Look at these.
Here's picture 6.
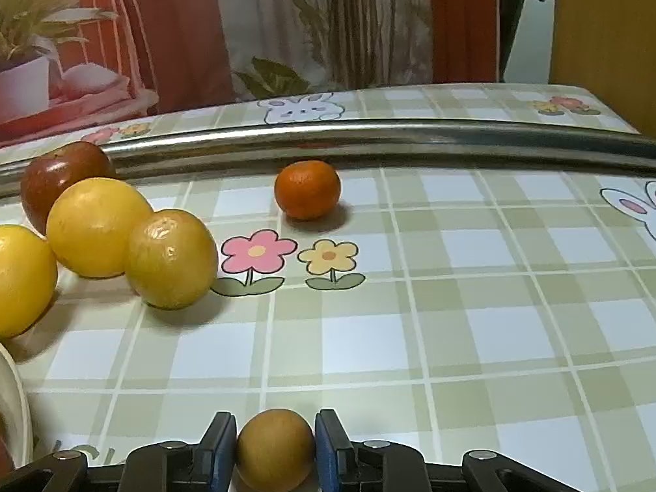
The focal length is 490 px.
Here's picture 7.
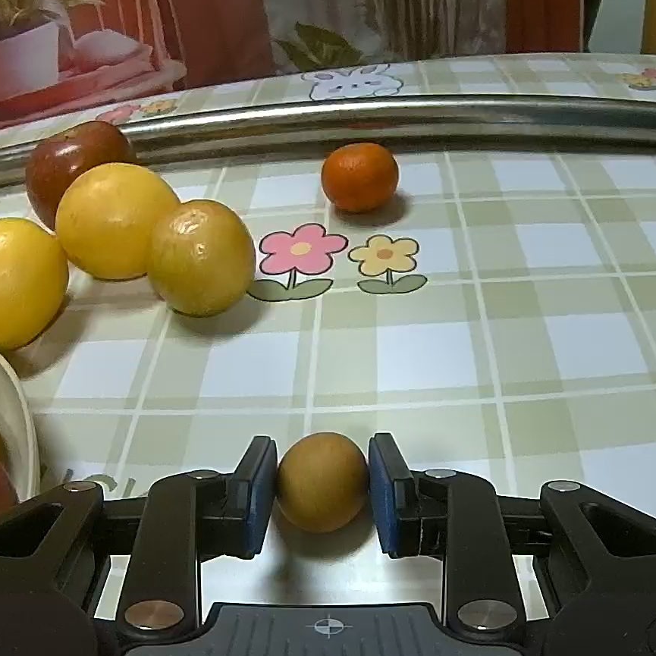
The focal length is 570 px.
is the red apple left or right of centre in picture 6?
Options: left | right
left
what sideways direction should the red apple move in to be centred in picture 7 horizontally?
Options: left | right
right
